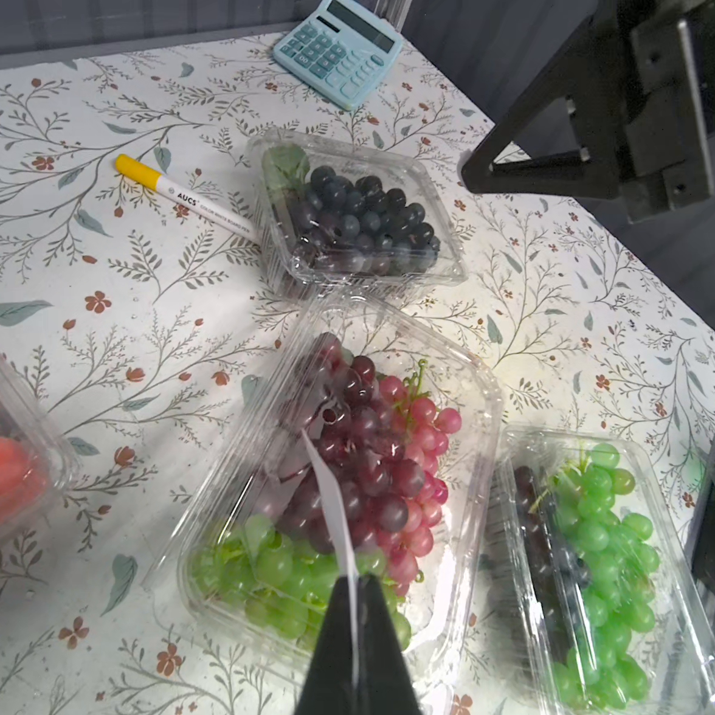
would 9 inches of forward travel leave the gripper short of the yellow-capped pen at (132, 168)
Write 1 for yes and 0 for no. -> 1
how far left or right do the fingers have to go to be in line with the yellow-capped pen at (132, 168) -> 7.3 inches left
